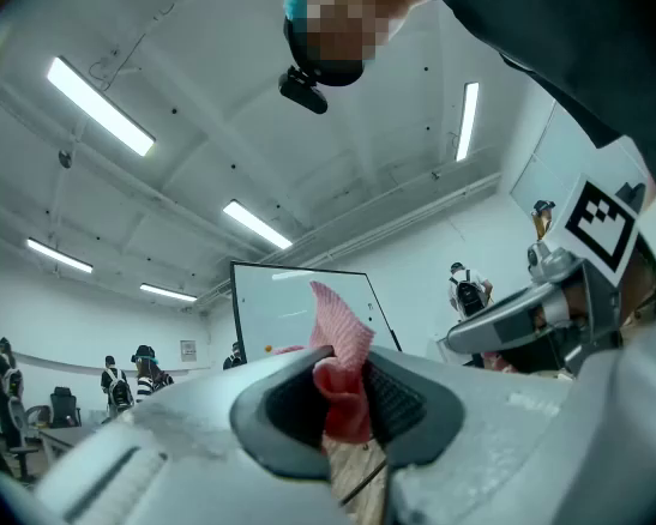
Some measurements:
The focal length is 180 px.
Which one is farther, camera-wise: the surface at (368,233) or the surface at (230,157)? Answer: the surface at (368,233)
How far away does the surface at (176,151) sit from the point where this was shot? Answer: 178 centimetres
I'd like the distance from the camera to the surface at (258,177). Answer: 268 centimetres
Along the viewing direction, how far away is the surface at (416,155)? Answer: 313 centimetres
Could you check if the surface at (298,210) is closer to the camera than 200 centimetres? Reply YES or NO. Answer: NO
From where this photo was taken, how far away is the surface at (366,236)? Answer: 318 centimetres
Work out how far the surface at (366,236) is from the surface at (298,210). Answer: 146 centimetres
